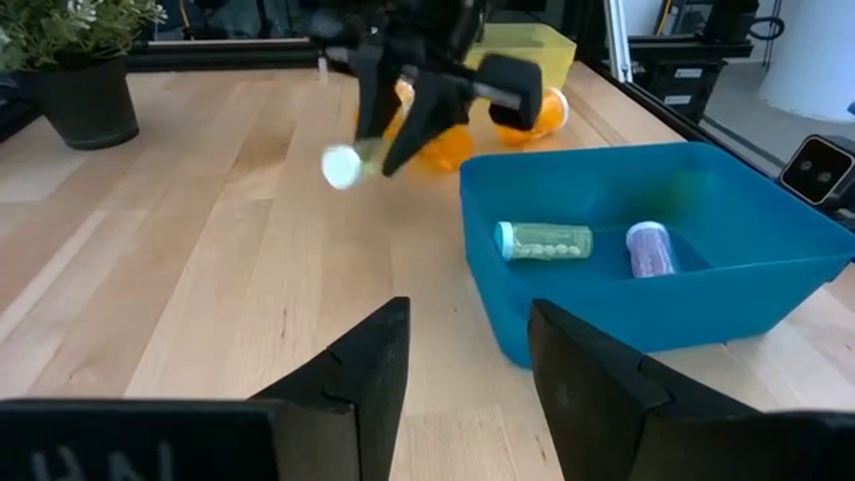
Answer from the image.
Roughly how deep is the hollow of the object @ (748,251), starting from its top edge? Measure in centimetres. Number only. 6.8
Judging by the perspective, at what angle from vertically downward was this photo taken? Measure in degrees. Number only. 52
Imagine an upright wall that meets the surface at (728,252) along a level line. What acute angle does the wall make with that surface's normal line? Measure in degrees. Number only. 85
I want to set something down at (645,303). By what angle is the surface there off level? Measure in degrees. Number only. 84
